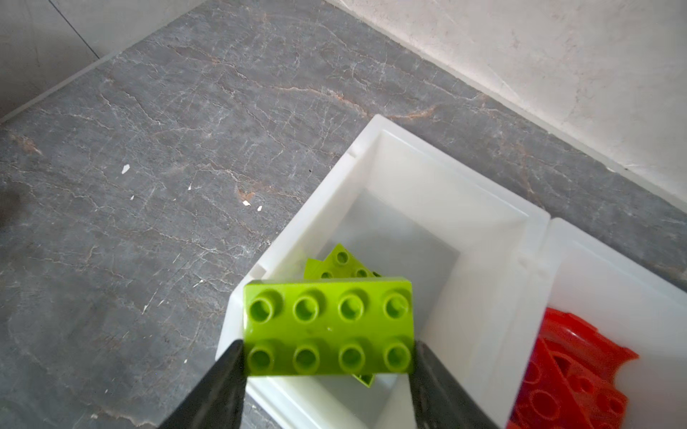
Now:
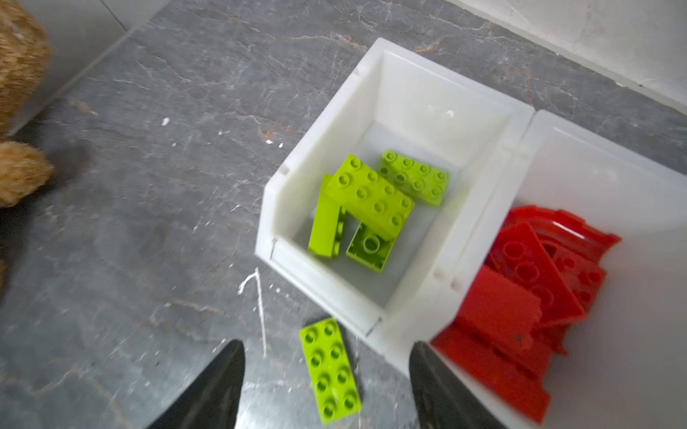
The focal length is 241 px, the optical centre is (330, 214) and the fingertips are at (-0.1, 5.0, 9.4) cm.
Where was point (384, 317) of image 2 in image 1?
out of view
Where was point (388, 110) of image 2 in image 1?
[383, 182]
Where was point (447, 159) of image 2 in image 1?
[445, 239]
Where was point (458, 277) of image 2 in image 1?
out of view
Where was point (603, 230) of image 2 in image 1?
[616, 342]
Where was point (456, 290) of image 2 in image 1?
out of view
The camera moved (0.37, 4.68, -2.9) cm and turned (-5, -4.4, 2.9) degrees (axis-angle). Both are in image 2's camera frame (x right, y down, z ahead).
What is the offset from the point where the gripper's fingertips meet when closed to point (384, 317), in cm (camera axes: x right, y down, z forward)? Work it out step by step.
In image 1: out of view, so can't triangulate
Estimated depth ~ 16.3 cm
Right of the camera ~ 3.7 cm
Down from the camera ~ 6.5 cm
Offset = (right, down, depth) - fingertips = (3.7, 6.5, 16.3) - (-0.1, 5.0, 9.4) = (3.8, 1.5, 6.9) cm
Between the fingers? no
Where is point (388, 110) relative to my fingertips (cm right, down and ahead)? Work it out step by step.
In image 1: (383, 182)
Lens distortion: small, but non-square pixels can throw off triangulation
Estimated depth ~ 22.8 cm
Right of the camera ~ 5.5 cm
Down from the camera ~ -9.2 cm
Offset = (right, down, depth) - fingertips = (5.5, -9.2, 22.8) - (-0.1, 5.0, 9.4) = (5.6, -14.2, 13.4) cm
Between the fingers? no
